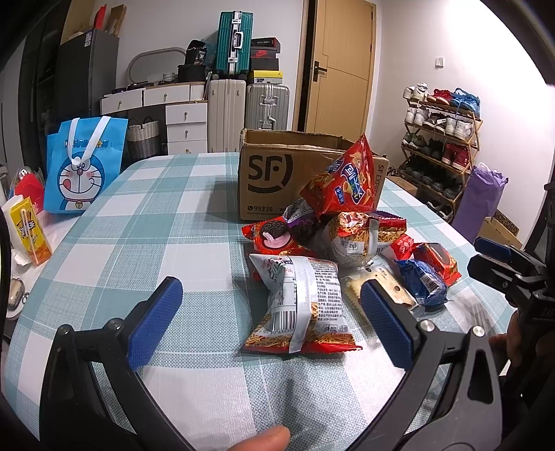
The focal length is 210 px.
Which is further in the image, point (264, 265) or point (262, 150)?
point (262, 150)

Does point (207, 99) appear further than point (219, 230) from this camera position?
Yes

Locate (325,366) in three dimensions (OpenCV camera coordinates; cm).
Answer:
(4.2, 11.5, 13.2)

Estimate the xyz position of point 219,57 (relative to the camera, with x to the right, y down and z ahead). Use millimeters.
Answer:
(-421, -1299, 1339)

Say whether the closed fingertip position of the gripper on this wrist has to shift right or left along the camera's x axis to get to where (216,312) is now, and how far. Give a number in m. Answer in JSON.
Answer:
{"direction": "left", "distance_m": 0.046}

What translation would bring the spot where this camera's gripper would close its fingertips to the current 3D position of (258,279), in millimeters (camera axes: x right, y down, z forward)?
(-12, 25, 71)

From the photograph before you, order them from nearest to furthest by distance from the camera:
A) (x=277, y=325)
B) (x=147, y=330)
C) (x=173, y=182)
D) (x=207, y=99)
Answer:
1. (x=147, y=330)
2. (x=277, y=325)
3. (x=173, y=182)
4. (x=207, y=99)

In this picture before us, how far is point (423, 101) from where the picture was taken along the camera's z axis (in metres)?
1.182

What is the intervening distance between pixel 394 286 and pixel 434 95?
1.749 m

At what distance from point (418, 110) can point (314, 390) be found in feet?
6.186

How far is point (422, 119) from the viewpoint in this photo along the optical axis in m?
1.224

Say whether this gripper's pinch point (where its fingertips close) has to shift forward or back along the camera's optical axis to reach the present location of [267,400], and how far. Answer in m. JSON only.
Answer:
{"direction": "back", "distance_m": 0.024}

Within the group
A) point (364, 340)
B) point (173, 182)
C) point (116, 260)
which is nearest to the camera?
point (364, 340)

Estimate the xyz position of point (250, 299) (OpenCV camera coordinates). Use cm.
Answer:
(-1.9, 7.5, 18.4)

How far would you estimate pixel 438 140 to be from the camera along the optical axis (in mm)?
1255

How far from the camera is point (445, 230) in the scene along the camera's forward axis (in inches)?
12.14

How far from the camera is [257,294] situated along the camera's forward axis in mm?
191

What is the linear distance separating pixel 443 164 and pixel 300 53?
175.9 cm

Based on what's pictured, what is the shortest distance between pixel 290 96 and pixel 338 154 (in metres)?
2.133

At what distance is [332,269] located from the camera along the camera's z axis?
0.535 ft

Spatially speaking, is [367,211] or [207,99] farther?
[207,99]

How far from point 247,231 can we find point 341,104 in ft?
7.673

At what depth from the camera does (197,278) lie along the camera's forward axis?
0.196m

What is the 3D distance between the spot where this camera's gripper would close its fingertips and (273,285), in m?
0.046

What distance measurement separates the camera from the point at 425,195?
4.508 feet

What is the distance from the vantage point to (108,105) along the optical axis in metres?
1.224

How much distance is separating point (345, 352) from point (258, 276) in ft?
0.352
